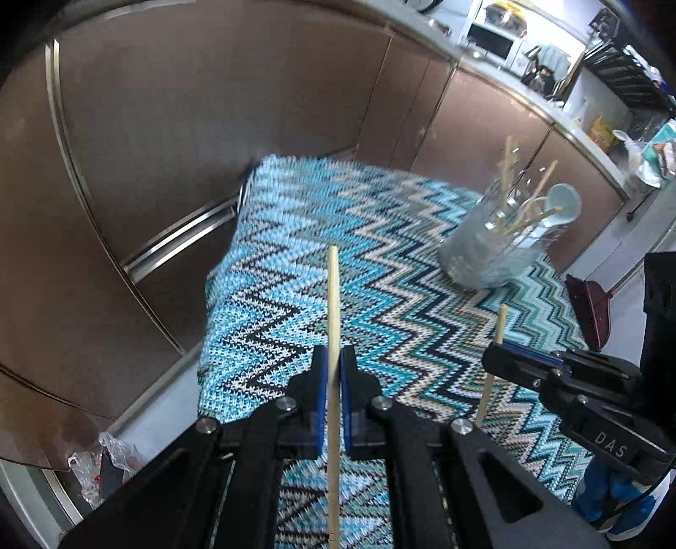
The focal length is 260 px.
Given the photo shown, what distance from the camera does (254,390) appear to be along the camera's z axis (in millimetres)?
188

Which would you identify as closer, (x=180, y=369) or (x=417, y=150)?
(x=180, y=369)

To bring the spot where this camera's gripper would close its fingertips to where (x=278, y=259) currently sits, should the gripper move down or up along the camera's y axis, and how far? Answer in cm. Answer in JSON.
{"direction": "up", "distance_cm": 6.1}

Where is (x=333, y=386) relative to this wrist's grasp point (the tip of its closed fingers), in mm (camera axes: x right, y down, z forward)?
(0, 13, -17)

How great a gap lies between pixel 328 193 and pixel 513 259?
0.26 m

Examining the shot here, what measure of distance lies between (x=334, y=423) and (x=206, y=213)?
1.136 ft

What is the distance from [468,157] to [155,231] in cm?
111.8

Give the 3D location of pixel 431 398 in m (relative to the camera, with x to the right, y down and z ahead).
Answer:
(0.090, 0.106, 0.213)

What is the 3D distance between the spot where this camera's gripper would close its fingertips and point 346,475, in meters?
0.12

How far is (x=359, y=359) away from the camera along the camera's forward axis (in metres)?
0.22

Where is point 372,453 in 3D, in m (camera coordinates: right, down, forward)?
(0.012, 0.052, 0.067)

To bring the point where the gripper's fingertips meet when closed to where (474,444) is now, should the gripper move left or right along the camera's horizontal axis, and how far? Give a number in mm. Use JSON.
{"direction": "right", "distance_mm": 40}

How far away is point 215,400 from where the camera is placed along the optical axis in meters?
0.17

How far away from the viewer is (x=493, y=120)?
2.389 feet

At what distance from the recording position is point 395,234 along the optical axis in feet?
1.07

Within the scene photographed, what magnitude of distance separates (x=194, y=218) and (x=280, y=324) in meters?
0.23

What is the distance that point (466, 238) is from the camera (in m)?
0.27

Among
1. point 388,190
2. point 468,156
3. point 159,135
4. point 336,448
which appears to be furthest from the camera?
point 468,156

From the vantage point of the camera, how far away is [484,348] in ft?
0.84

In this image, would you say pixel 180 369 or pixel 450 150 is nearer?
pixel 180 369

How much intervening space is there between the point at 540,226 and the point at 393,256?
0.20 metres

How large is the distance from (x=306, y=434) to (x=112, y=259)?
0.33 m

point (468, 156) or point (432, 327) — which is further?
point (468, 156)

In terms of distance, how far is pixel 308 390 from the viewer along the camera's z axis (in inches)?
3.54

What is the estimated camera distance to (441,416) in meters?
0.20

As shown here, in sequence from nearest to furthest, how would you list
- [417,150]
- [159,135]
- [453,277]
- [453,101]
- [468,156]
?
[159,135] < [453,277] < [453,101] < [468,156] < [417,150]

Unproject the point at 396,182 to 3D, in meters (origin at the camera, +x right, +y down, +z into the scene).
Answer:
(0.103, -0.171, 0.403)
